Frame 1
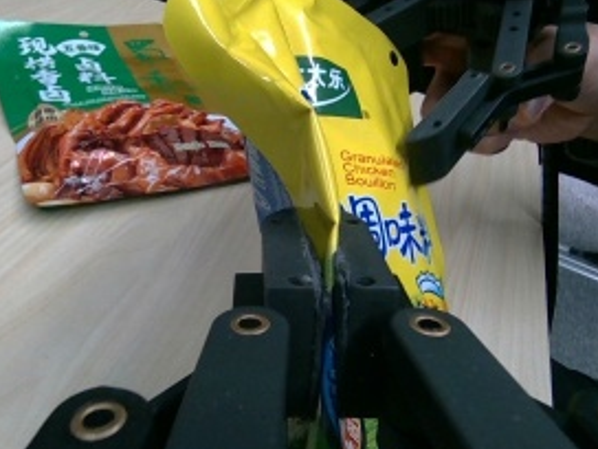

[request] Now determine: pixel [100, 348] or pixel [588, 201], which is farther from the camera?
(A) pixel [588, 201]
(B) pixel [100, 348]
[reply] A
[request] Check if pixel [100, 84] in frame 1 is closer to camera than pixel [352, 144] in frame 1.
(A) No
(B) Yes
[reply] A
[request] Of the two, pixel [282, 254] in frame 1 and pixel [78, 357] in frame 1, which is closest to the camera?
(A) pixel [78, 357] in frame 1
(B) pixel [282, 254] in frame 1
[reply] B
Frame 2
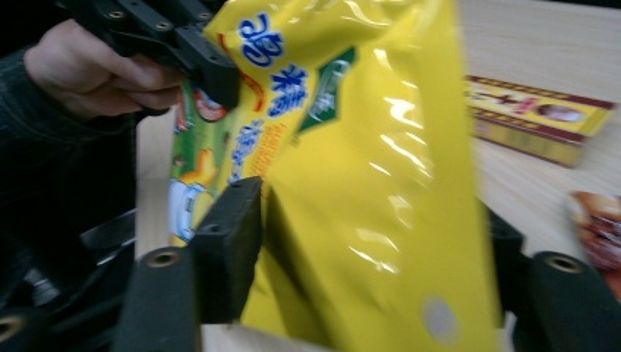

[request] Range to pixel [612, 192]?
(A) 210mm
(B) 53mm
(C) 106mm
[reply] A
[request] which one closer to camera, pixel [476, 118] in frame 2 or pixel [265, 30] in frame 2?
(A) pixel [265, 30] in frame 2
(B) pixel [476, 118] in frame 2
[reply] A
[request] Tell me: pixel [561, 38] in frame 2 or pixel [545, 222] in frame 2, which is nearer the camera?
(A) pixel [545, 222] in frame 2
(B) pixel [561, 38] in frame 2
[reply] A
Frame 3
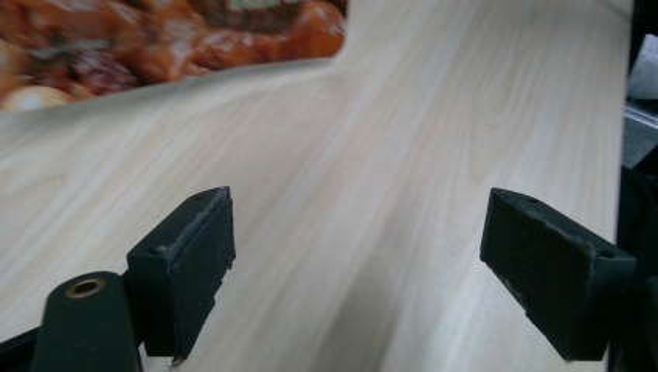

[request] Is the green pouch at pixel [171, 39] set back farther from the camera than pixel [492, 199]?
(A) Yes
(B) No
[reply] A
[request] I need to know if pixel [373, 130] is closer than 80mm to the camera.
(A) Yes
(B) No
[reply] B
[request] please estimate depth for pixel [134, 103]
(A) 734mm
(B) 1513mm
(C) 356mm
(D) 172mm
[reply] D
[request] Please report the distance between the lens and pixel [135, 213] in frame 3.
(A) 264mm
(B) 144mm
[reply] B
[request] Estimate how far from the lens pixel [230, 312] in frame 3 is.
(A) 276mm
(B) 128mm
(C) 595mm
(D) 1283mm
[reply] B
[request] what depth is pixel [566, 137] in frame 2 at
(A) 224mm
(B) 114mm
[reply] A
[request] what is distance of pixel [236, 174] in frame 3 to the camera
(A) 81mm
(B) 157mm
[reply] B
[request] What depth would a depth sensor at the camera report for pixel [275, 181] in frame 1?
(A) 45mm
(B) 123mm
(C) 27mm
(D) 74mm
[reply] B
